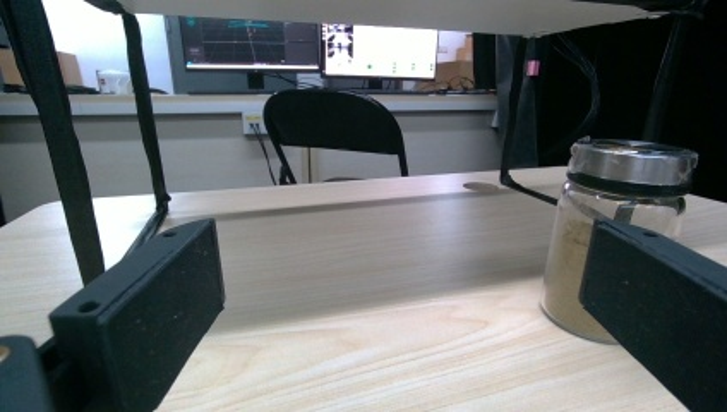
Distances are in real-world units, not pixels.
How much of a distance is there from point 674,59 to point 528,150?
123.2 centimetres

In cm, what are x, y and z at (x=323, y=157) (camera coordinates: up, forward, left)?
(22.0, 164.7, 17.7)

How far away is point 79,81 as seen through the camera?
349.0 centimetres

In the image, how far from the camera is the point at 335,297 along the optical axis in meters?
0.292

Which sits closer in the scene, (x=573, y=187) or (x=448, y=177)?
(x=573, y=187)

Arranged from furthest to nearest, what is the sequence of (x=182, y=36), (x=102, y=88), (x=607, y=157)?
1. (x=182, y=36)
2. (x=102, y=88)
3. (x=607, y=157)

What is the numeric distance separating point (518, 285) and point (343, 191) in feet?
1.000

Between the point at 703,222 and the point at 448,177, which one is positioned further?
the point at 448,177

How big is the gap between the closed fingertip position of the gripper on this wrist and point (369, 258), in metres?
0.243

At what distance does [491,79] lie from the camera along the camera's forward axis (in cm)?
206.4

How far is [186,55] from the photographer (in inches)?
65.33

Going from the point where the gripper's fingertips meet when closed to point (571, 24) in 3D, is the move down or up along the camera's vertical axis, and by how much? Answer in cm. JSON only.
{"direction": "up", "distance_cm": 22.9}

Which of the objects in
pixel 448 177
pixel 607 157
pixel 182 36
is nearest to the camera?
pixel 607 157

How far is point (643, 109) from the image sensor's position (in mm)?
1306

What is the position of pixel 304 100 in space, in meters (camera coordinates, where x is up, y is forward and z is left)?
(0.313, 1.096, 0.174)

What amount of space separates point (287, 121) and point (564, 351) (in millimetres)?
1075

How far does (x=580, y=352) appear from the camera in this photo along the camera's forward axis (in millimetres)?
231

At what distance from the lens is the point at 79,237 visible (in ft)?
0.668

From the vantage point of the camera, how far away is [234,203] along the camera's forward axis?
503 millimetres

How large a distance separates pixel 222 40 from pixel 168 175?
0.681 m

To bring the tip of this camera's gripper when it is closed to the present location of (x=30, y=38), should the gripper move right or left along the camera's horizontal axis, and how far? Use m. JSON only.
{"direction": "left", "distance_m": 0.161}

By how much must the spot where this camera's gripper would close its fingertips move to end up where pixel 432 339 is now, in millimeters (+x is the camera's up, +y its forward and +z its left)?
(-79, 131, -36)

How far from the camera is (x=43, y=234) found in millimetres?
410

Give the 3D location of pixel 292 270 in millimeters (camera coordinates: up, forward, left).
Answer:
(-57, 333, 63)

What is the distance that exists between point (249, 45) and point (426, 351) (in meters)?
1.809

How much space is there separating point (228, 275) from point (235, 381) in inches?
5.06

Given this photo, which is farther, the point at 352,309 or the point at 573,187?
the point at 352,309
